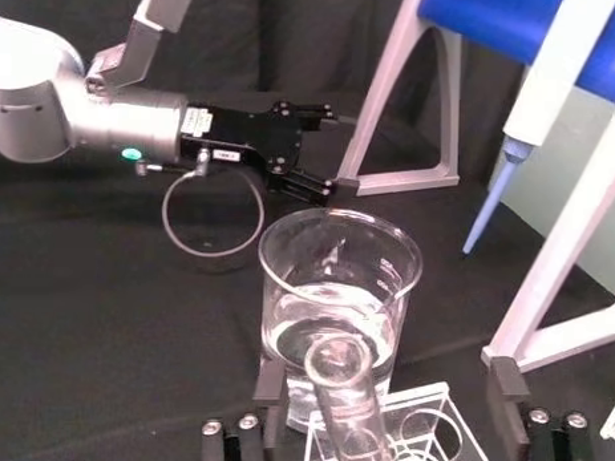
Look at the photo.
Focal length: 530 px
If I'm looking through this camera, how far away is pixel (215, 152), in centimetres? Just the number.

42.9

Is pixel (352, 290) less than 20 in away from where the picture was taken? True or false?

true

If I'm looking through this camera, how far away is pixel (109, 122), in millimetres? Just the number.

408

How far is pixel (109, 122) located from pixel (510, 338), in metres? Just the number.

0.344

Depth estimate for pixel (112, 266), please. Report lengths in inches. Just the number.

18.4

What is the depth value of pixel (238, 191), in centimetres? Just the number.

58.5

